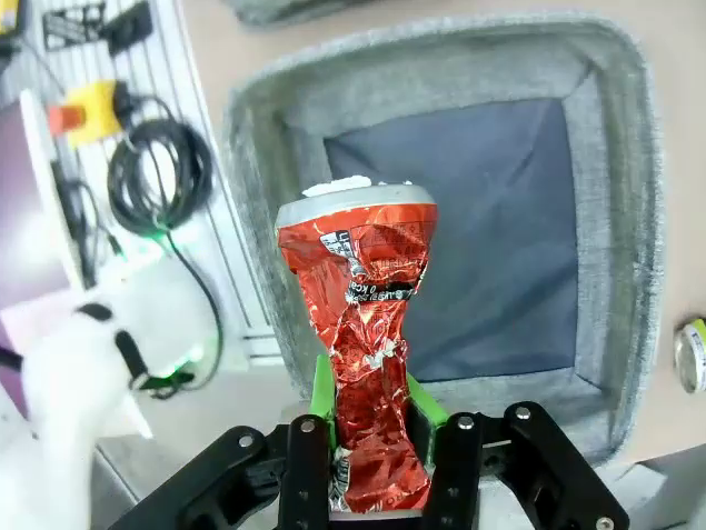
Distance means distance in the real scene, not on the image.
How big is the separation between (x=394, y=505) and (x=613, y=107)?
0.756ft

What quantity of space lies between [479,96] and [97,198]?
1.661 feet

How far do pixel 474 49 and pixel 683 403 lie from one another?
0.359 m

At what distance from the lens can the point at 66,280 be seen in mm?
512

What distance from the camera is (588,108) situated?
0.207 metres

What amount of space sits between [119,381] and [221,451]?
1.102 feet

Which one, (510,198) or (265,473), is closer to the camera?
(265,473)

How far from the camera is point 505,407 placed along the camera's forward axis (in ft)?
0.953

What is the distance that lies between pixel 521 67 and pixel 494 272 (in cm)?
13.9

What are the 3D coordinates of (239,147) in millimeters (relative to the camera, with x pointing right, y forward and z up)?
(-60, 202, 63)

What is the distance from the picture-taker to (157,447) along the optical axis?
684mm

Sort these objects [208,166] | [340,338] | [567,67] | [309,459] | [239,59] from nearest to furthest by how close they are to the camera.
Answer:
[309,459] → [340,338] → [567,67] → [239,59] → [208,166]

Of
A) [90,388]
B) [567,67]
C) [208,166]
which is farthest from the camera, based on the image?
[208,166]

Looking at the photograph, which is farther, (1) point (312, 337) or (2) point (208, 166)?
(2) point (208, 166)

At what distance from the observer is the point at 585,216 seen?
9.25 inches

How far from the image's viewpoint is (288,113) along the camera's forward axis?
0.250 meters

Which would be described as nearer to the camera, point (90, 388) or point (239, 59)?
point (239, 59)

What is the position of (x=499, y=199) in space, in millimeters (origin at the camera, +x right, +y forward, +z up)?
(96, 250, 43)

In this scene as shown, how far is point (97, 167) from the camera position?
46.8 centimetres

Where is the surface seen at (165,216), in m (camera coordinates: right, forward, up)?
(-0.232, 0.459, 0.061)

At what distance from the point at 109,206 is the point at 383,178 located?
416 millimetres

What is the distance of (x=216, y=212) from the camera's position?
46.2cm

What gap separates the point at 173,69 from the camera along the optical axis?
419 mm
